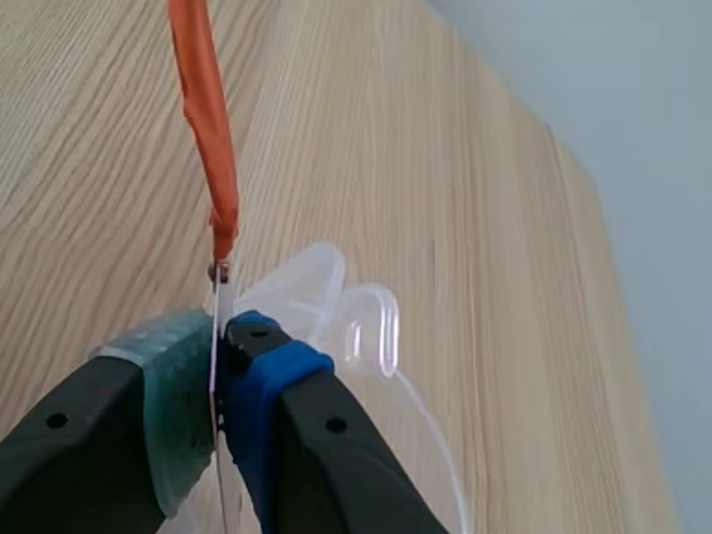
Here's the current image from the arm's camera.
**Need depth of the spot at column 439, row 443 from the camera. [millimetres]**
around 356 mm

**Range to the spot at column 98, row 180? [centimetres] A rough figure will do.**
around 28 cm

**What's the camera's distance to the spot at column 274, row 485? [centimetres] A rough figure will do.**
around 10 cm

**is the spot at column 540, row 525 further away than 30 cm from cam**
yep

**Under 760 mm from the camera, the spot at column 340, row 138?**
yep

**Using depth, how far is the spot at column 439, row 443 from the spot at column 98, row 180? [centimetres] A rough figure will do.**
around 20 cm

